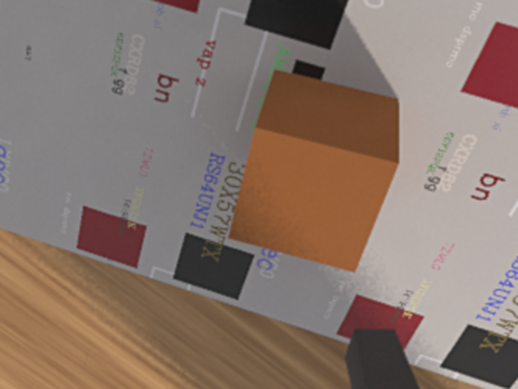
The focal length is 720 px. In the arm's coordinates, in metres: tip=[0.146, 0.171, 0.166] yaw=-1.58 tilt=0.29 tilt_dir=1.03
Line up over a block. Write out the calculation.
Block: pixel (317, 171)
Where the gripper would land: (232, 141)
Error right in the image: about 0.023 m
Error up in the image: about 0.013 m, after correcting for the viewing angle (in raw pixels, the point is below the landing spot)
Image right, in the arm's axes = (cos(yaw), sin(yaw)) = (cos(-1.58), sin(-1.58)) = (-0.009, -1.000)
Image up, in the arm's axes = (-sin(yaw), cos(yaw)) = (1.000, -0.009)
Move = error right * image right + error up * image up = 0.023 * (-0.009, -1.000) + 0.013 * (1.000, -0.009) = (0.013, -0.023) m
New position = tip + move = (0.146, 0.171) + (0.013, -0.023) = (0.159, 0.148) m
Distance to move = sqrt(0.013^2 + (-0.023)^2) = 0.026 m
Lined up to begin with (within 0.02 m)? 0.026 >= 0.02, so no
